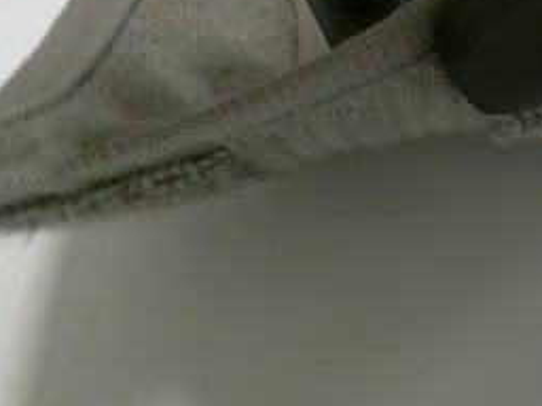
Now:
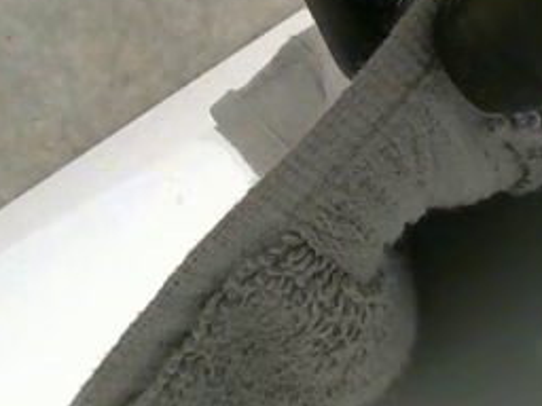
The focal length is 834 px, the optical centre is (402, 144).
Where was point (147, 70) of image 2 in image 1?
out of view
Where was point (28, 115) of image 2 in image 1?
out of view
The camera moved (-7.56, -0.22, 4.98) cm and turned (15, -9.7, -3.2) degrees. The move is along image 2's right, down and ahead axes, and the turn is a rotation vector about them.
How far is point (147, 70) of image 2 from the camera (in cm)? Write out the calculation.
In image 1: out of view, so can't triangulate
Depth by eye ≈ 63.8 cm
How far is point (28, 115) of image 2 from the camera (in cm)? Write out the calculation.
In image 1: out of view, so can't triangulate
Depth by eye ≈ 61.0 cm
